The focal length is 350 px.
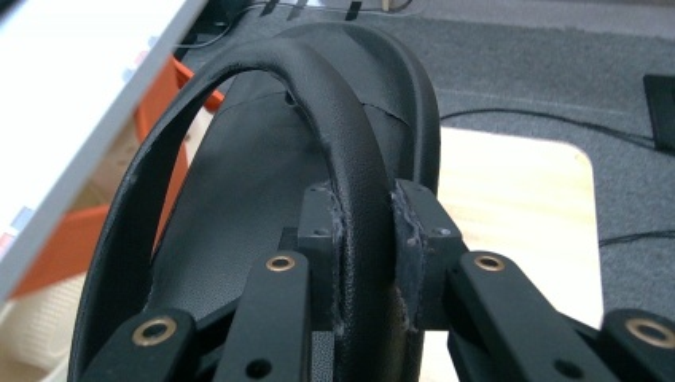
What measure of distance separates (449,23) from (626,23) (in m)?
0.632

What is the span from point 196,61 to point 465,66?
1.068m

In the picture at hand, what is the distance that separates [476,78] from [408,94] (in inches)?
47.75

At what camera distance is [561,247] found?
275 mm

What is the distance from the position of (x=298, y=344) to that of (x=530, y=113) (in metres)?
1.285

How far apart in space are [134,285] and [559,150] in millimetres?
349

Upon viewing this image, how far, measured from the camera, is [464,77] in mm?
1242

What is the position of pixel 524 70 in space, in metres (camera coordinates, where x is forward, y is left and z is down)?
(1.221, -0.667, -0.426)

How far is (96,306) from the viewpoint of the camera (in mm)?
152

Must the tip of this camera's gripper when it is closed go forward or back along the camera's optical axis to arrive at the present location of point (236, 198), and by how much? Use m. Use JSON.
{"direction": "forward", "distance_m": 0.061}

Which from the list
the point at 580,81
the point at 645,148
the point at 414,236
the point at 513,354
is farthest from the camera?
the point at 580,81

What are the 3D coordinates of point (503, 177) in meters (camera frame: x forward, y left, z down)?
(0.311, -0.150, -0.012)

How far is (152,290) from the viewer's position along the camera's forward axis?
16.6 centimetres

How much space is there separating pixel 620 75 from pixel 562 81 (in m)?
0.186

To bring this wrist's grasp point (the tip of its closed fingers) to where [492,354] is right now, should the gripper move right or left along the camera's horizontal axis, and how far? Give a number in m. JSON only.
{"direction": "right", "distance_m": 0.017}

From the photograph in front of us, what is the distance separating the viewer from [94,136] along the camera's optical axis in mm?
167

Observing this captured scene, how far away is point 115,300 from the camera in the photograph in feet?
0.518

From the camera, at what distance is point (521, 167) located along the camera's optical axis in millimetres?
313

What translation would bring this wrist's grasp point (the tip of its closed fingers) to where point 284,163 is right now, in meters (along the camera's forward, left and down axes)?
(0.060, 0.035, -0.020)

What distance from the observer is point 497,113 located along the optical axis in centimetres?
114.6

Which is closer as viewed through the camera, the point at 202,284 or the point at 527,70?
the point at 202,284

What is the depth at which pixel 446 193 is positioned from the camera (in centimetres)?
31.1

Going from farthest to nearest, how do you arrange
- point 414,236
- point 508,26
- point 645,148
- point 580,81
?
point 508,26 > point 580,81 > point 645,148 > point 414,236

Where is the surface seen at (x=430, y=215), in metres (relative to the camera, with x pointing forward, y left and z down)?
(0.082, -0.022, 0.006)

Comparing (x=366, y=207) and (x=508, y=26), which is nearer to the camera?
(x=366, y=207)

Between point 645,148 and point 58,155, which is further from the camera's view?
point 645,148

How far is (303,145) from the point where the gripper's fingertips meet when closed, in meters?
0.070
